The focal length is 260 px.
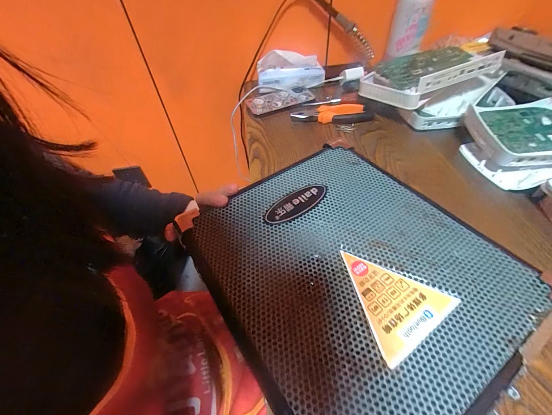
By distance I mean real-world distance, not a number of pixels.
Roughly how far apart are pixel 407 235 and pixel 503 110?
0.358 meters

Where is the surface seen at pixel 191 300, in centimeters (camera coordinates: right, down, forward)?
(-14.9, 16.3, 45.2)

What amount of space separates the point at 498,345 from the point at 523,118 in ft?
1.306

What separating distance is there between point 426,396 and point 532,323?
87 millimetres

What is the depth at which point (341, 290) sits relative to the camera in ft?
0.624

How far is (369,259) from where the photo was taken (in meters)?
0.206

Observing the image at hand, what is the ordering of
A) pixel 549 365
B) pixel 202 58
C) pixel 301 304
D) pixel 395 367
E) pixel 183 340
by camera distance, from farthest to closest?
pixel 202 58 → pixel 183 340 → pixel 549 365 → pixel 301 304 → pixel 395 367

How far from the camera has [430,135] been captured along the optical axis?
0.444 m

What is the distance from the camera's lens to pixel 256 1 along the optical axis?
32.2 cm

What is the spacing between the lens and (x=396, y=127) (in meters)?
0.460

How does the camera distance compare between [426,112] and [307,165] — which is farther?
[426,112]

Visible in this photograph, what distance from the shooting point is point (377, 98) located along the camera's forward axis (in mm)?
455

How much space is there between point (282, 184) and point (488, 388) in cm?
21.0

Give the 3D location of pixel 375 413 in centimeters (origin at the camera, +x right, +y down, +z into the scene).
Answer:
(5.5, 11.4, 14.3)

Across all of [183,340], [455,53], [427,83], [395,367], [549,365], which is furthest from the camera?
[455,53]

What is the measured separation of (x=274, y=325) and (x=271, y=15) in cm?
37.6

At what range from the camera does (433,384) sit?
0.492 ft

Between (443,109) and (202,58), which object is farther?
(202,58)

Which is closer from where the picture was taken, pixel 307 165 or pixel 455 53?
pixel 307 165

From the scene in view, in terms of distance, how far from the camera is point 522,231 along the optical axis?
0.318 metres

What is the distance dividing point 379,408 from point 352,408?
0.59 inches

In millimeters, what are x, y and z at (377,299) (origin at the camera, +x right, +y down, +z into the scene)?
(72, 66, 184)

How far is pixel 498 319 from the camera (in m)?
0.168
